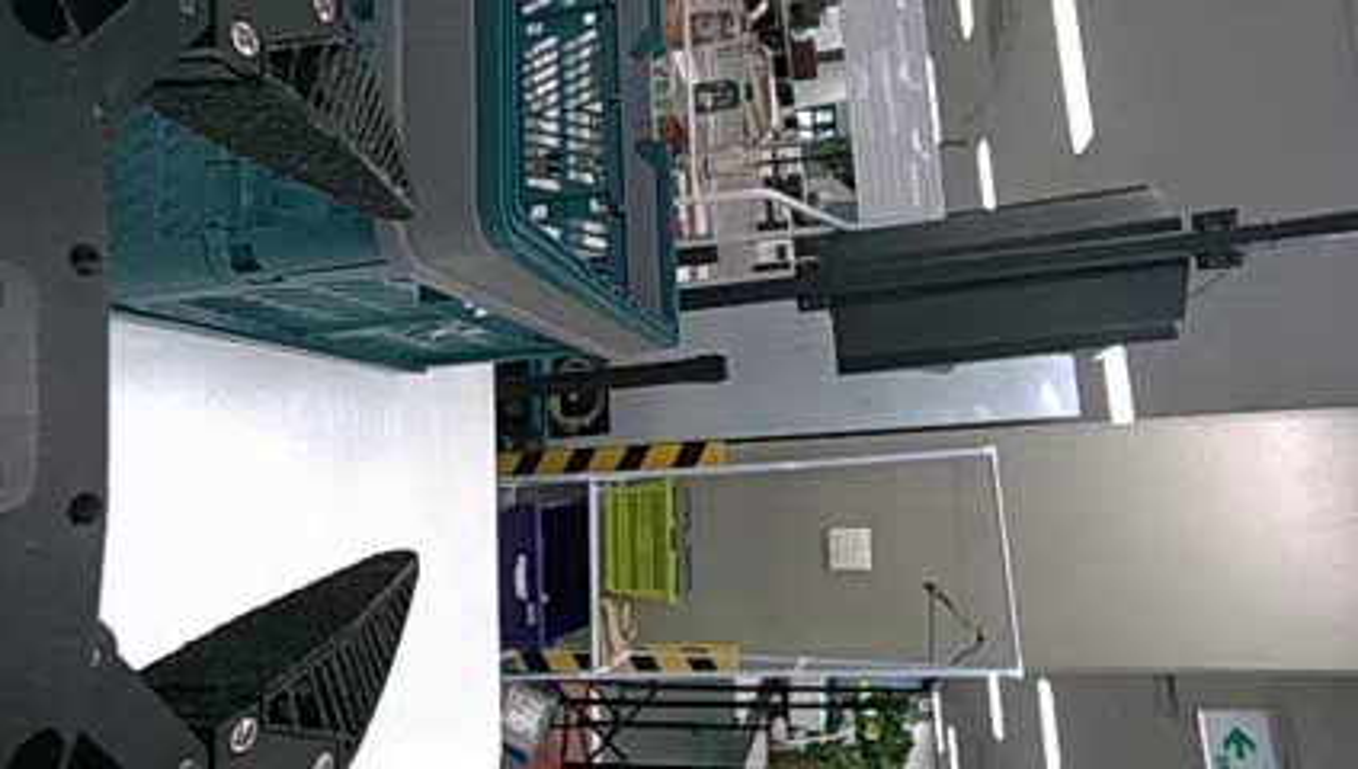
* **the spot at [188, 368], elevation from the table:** 0.0 centimetres.
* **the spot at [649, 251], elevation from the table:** 22.1 centimetres.
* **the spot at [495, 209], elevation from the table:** 24.2 centimetres.
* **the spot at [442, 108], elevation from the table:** 21.8 centimetres.
